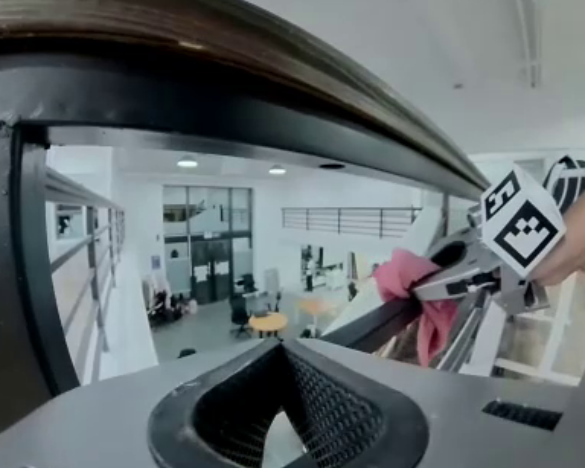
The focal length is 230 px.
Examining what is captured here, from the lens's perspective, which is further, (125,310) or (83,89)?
(125,310)

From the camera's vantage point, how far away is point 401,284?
30.0cm

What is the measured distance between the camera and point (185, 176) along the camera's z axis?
730.1 centimetres

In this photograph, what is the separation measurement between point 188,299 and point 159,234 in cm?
265.1

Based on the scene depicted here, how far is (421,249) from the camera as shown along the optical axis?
159.32 inches

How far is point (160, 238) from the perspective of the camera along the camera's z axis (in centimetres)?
694.0

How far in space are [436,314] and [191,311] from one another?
28.393 ft

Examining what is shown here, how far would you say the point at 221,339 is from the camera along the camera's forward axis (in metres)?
6.105

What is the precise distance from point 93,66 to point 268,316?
648.8 centimetres

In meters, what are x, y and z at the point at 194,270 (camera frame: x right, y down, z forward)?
(-3.598, 1.370, 8.004)

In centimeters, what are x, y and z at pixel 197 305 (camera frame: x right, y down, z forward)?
(-346.5, 266.3, 788.5)

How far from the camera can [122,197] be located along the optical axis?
6066mm

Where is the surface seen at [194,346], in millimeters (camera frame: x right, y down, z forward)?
(-2608, 3073, 5571)

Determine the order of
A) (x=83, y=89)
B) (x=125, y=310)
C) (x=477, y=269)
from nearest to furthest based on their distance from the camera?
(x=83, y=89), (x=477, y=269), (x=125, y=310)

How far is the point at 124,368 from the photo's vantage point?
0.944 meters

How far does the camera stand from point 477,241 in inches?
9.95

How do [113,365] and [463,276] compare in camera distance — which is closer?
[463,276]

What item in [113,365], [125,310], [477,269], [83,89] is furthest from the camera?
[125,310]

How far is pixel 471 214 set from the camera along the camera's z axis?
257mm

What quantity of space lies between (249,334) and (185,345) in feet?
6.046

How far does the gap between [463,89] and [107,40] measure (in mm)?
4951

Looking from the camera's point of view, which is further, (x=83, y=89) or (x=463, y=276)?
(x=463, y=276)

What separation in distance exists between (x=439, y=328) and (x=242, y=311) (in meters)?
6.772
